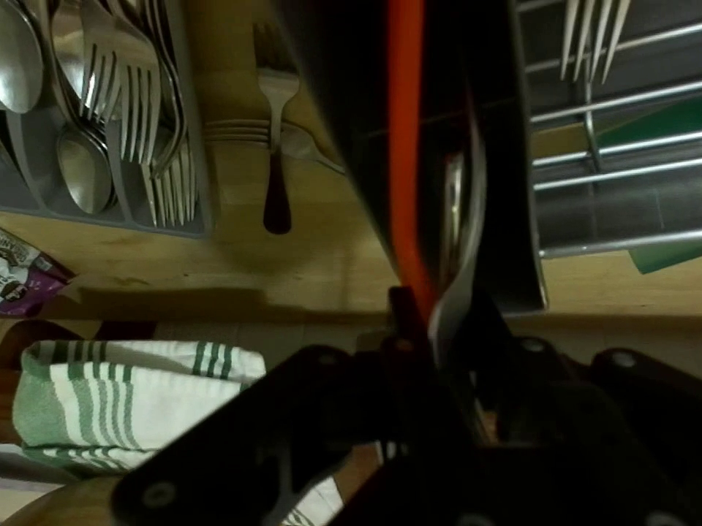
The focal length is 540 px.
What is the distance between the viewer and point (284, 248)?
1.538 ft

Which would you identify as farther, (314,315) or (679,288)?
(314,315)

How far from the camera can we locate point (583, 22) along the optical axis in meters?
0.238

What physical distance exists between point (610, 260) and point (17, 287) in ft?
1.715

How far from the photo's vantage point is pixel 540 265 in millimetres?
203

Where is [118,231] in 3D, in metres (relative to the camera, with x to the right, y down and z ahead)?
(-0.204, -0.028, 0.466)

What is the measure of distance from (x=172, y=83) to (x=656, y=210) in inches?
10.04

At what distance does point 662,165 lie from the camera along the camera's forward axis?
9.52 inches

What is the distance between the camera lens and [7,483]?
0.554 meters

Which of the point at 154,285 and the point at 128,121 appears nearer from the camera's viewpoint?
the point at 128,121

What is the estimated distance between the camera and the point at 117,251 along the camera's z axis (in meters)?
0.492

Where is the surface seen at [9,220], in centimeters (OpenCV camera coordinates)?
(-30.4, -3.8, 47.0)

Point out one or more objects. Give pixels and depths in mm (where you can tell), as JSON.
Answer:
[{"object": "metal utensil", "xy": [455, 294], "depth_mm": 145}, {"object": "red handle", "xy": [406, 147]}]

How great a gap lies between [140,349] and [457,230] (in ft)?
1.068

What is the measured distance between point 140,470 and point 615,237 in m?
0.212

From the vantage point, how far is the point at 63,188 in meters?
0.383

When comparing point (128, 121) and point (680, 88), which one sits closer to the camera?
point (680, 88)

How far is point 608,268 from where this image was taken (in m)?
0.437
